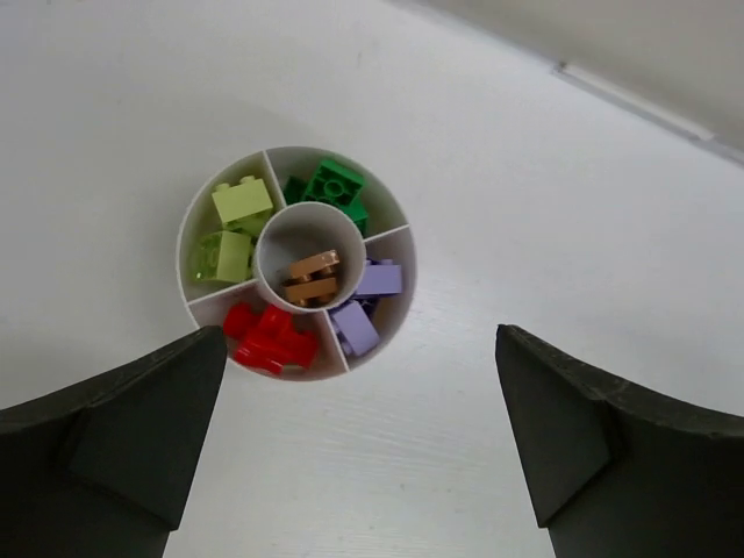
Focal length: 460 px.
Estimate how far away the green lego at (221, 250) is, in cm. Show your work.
Actual size ≈ 3.1 cm
Edges: (221, 280), (222, 231)
Size in the image = √((222 - 221)² + (280 - 231)²) = 49 px
Depth = focal length × actual size / size in the image = 460 × 3.1 / 49 = 29.1 cm
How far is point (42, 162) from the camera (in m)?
0.325
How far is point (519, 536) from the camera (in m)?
0.414
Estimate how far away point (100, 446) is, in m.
0.084
